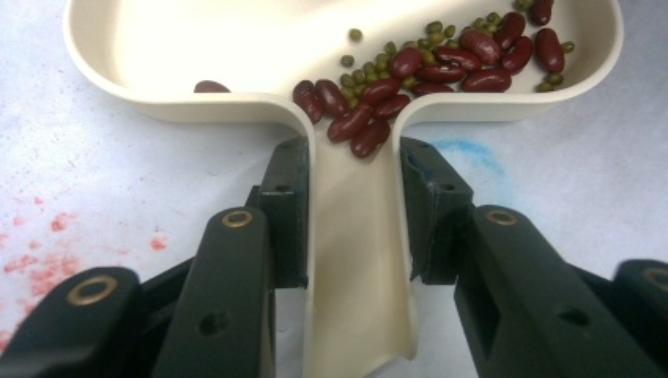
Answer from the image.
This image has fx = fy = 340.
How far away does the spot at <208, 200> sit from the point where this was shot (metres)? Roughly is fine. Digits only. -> 0.11
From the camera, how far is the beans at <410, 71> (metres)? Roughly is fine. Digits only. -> 0.10
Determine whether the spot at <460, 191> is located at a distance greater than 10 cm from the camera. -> No
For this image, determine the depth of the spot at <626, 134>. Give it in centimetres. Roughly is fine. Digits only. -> 12
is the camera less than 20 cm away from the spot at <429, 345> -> Yes
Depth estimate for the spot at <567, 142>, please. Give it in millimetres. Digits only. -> 123
